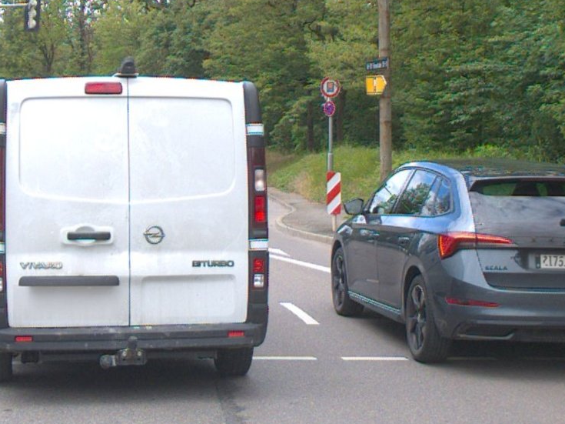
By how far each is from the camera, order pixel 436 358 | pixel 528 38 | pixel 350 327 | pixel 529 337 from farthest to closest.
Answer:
pixel 528 38 > pixel 350 327 > pixel 436 358 > pixel 529 337

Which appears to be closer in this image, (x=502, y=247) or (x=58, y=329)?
(x=58, y=329)

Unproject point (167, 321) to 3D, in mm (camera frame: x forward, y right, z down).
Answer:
(7430, -685, 624)

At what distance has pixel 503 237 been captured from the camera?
8.57 m

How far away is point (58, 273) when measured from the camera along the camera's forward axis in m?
7.30

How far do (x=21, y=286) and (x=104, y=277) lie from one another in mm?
488

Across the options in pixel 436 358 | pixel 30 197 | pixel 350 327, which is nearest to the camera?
pixel 30 197

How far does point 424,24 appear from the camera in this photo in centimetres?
3215

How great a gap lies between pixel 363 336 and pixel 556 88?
18697mm

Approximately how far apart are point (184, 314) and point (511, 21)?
2419cm

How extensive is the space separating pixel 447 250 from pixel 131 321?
2.50 m

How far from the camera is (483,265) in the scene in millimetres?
8510

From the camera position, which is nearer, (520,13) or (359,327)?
(359,327)

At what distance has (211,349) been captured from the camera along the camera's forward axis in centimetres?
745

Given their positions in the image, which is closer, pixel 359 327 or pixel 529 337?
pixel 529 337

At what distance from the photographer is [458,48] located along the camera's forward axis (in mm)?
31344

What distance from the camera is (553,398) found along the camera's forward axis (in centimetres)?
814

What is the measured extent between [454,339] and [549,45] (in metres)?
18.6

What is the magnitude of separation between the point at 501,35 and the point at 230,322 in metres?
25.0

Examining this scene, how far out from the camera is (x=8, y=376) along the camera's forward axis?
7.82 metres

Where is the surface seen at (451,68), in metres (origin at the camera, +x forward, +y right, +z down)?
(29.36, 3.94, -3.19)

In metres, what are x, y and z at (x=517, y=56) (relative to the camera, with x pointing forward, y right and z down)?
(30.63, 5.69, -3.60)

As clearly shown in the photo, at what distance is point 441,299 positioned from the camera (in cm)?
896
